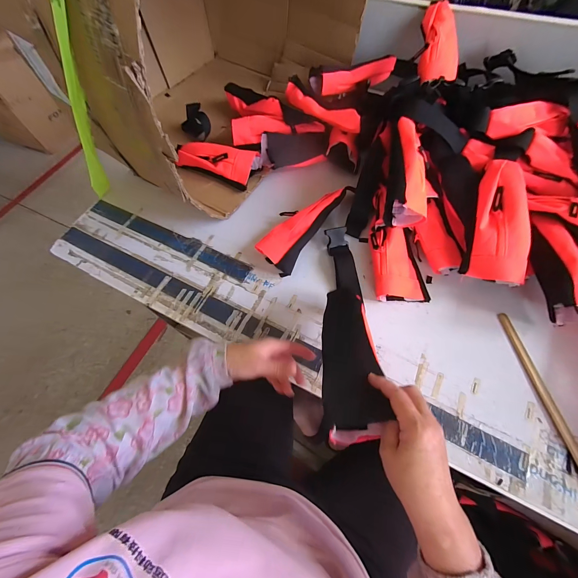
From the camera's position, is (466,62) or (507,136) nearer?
(507,136)

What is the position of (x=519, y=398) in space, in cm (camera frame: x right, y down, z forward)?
(37.5, 17.8, 44.5)

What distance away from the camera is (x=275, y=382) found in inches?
17.47

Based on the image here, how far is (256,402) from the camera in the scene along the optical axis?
1.871ft

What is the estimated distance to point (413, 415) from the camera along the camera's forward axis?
0.930ft

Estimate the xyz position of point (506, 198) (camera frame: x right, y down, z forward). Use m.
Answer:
(0.375, -0.157, 0.474)

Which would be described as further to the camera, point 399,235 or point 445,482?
point 399,235

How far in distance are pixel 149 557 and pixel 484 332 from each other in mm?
552

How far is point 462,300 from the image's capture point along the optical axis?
20.56 inches

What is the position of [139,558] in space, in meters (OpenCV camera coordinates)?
(-0.105, 0.191, 0.194)

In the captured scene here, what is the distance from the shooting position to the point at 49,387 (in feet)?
3.966

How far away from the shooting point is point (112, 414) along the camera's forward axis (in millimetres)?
321

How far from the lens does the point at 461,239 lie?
528 mm

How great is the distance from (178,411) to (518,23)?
3.321ft

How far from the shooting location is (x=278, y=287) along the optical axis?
0.558m

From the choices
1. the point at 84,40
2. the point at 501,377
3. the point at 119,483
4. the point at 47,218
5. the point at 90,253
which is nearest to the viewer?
the point at 119,483

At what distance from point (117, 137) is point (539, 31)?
91.1cm

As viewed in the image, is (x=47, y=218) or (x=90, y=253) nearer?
(x=90, y=253)

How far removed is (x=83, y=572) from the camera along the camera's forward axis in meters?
0.169

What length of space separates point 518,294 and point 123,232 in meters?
0.842

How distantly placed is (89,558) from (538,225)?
70.1 centimetres

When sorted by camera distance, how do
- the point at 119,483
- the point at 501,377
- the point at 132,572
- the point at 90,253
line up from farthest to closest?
the point at 90,253 > the point at 501,377 > the point at 119,483 > the point at 132,572

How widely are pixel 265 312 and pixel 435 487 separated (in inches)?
14.18
